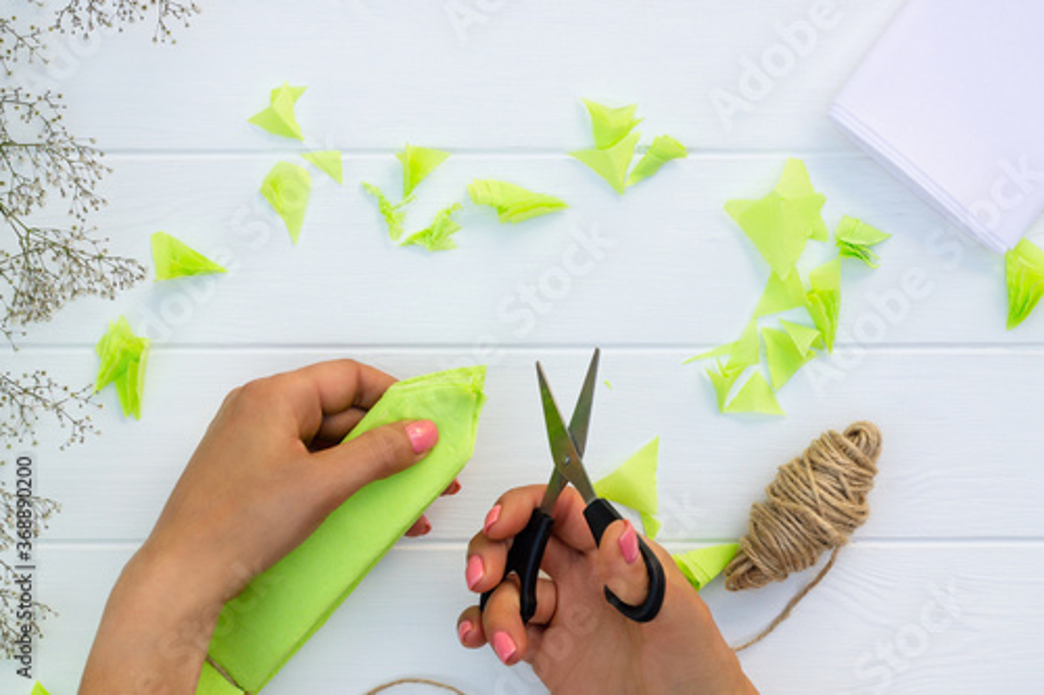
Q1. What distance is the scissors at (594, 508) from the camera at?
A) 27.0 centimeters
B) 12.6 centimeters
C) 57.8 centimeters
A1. C) 57.8 centimeters

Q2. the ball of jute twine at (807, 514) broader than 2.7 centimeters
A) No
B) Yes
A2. B) Yes

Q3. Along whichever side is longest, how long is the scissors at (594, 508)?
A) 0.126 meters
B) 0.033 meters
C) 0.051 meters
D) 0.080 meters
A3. A) 0.126 meters

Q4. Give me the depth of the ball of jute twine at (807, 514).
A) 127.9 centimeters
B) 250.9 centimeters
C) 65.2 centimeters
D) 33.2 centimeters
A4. C) 65.2 centimeters

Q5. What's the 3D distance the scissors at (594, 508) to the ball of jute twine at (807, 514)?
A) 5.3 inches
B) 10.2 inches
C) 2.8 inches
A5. A) 5.3 inches

